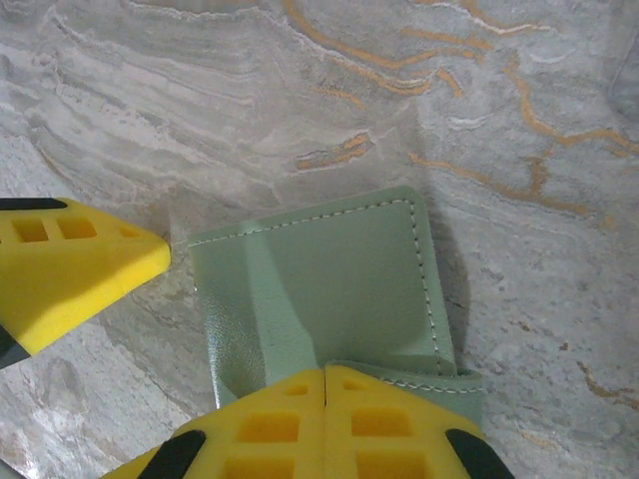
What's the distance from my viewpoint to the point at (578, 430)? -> Looks like 9.4 centimeters.
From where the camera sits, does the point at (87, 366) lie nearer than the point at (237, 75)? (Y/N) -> N
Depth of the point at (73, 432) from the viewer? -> The camera is 19.4 centimeters from the point at (73, 432).
